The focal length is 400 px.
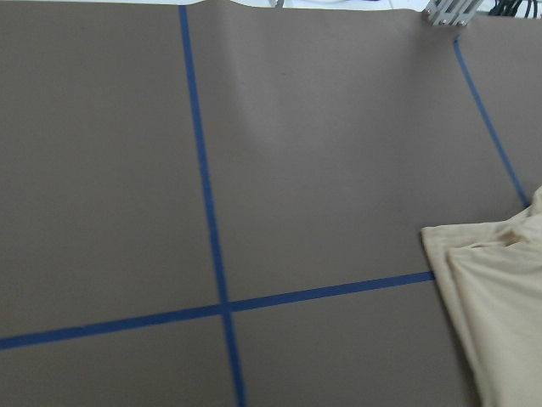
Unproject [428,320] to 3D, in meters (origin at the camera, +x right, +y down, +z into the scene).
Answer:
(0.168, 0.125, 0.420)

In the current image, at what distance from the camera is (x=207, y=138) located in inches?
18.17

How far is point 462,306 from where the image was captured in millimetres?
432

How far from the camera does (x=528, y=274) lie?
457 mm

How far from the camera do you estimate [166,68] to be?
1.603 feet

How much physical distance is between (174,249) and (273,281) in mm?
106

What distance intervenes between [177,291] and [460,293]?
0.304 metres

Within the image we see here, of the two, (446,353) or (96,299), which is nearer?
(96,299)

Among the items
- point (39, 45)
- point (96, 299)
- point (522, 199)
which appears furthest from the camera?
point (522, 199)

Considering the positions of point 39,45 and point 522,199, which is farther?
point 522,199

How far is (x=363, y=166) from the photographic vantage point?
1.587ft

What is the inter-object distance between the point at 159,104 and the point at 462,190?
0.385 meters

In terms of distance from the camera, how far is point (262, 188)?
0.449m

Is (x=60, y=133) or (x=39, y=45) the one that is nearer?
(x=60, y=133)

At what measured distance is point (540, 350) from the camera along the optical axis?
0.426 metres

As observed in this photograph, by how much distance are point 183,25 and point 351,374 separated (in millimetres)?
463

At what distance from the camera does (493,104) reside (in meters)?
0.563

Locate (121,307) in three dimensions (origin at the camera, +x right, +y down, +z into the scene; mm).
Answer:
(-142, 98, 375)

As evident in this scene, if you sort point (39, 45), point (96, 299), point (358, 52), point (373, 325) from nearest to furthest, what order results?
point (96, 299) < point (373, 325) < point (39, 45) < point (358, 52)

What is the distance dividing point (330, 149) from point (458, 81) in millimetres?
241

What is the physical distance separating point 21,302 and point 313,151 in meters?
0.341

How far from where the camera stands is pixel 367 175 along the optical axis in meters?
0.479

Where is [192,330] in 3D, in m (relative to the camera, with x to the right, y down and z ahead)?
(-0.075, 0.121, 0.377)
